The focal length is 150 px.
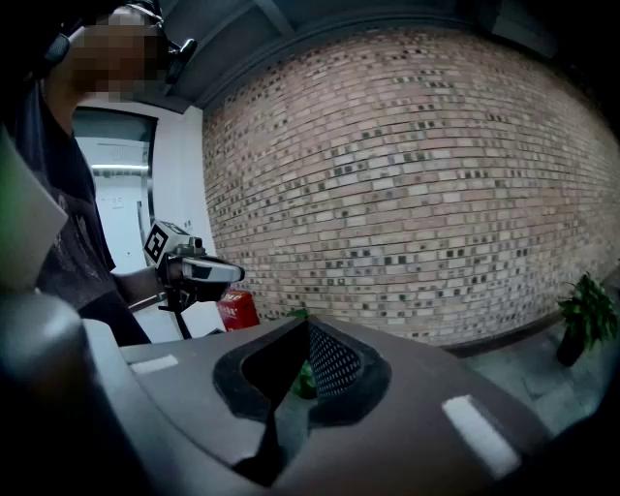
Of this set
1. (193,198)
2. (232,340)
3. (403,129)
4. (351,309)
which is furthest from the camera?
(193,198)

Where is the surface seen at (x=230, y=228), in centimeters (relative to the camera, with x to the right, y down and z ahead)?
(-72.2, -15.4, 124.4)

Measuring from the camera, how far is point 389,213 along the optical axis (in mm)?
739

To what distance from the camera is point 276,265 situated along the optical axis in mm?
1107

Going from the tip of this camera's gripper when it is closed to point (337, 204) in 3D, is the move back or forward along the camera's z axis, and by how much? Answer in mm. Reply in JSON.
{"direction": "forward", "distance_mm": 736}

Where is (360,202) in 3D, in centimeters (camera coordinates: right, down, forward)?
(29.2, -23.8, 78.9)

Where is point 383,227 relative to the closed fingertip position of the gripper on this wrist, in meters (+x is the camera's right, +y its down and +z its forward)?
(0.420, -0.153, 0.660)

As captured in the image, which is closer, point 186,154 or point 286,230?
point 286,230

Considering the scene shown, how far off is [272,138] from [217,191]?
74.2 cm

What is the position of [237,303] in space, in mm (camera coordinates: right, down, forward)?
(-618, 510, 1152)

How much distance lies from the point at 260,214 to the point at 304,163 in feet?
1.633

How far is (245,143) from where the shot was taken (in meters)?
1.015

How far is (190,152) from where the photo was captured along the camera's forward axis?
3.858 ft

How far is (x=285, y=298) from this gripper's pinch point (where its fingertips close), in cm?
111.6

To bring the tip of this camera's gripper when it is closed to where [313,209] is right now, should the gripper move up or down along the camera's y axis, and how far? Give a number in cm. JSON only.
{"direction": "up", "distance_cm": 27.5}

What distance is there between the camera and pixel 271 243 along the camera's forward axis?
108.2cm

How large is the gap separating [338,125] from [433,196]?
0.679 m

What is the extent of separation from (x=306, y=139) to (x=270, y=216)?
1.898 feet

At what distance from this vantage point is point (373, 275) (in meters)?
0.836

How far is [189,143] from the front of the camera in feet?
3.781

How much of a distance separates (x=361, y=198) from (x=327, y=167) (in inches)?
10.89

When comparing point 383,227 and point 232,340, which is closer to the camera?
point 232,340

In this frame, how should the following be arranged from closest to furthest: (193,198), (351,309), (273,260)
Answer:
(351,309), (273,260), (193,198)

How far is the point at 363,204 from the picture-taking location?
0.784m

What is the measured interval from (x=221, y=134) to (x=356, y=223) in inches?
59.47

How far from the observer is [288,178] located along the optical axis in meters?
0.932

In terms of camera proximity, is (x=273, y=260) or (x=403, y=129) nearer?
(x=403, y=129)
